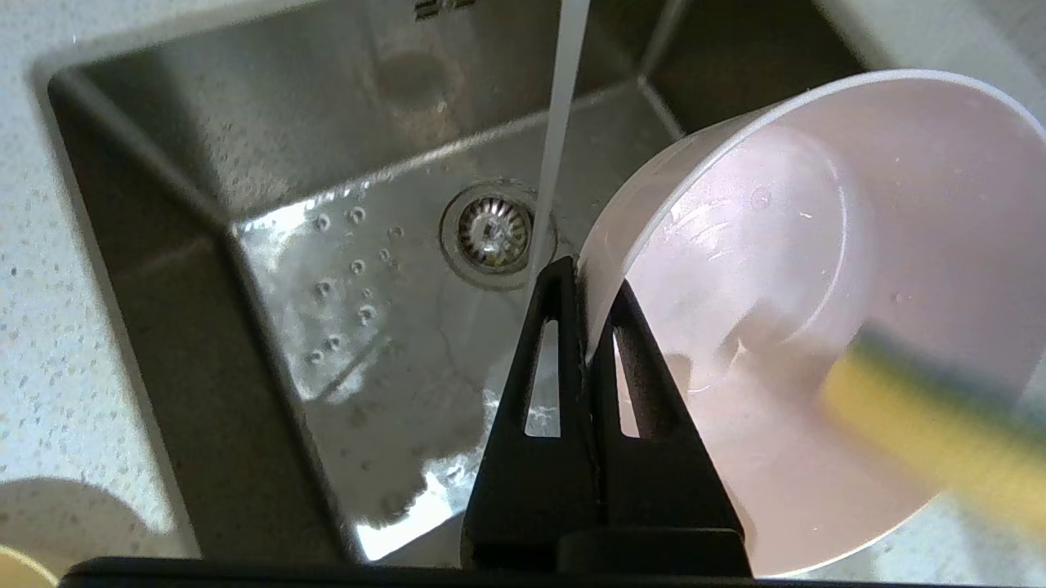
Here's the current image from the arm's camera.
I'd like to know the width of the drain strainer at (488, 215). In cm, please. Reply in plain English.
Measured across, the drain strainer at (488, 215) comes to 9.3 centimetres.
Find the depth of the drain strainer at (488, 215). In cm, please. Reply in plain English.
Seen from the camera, the drain strainer at (488, 215) lies at a depth of 54.6 centimetres.
